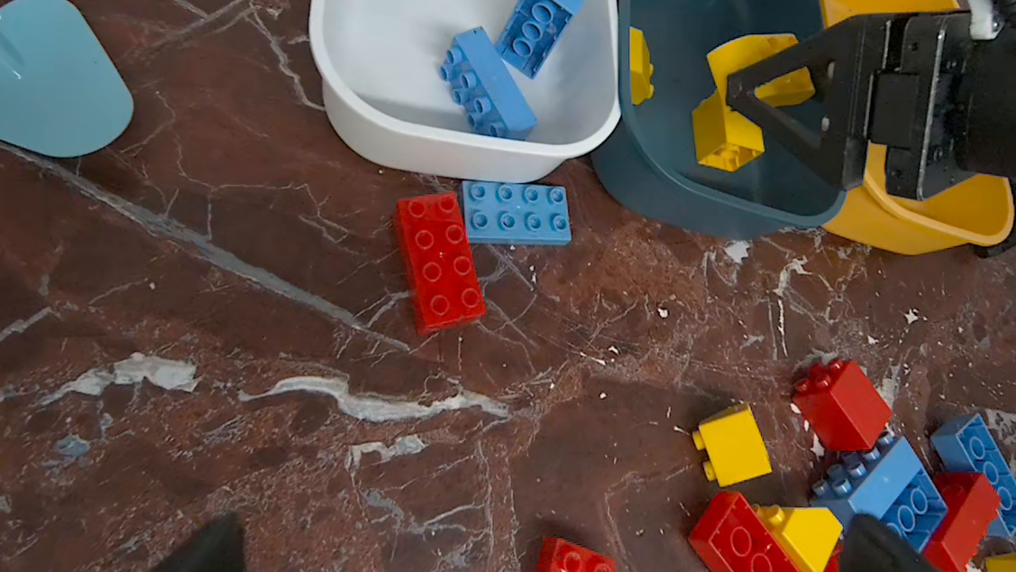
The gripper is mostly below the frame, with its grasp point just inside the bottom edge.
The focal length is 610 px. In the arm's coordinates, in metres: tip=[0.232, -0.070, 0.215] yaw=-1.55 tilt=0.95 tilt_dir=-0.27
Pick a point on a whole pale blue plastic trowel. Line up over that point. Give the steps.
Whole pale blue plastic trowel: at (16, 81)
Going straight down, the gripper lands at: (359, 526)
Offset right in the image ≈ -0.172 m
Offset up in the image ≈ 0.175 m
Image right, in the arm's axes = (cos(yaw), sin(yaw)) = (cos(-1.55), sin(-1.55)) = (0.021, -1.000)
Image up, in the arm's axes = (-sin(yaw), cos(yaw)) = (1.000, 0.021)
Move = offset right * image right + offset up * image up = -0.172 * (0.021, -1.000) + 0.175 * (1.000, 0.021) = (0.171, 0.176) m
Goal = tip + move = (0.232, -0.070) + (0.171, 0.176) = (0.403, 0.106) m
Distance to move = sqrt(0.171^2 + 0.176^2) = 0.245 m
Lined up before the move (within 0.02 m)? 0.245 >= 0.02, so no
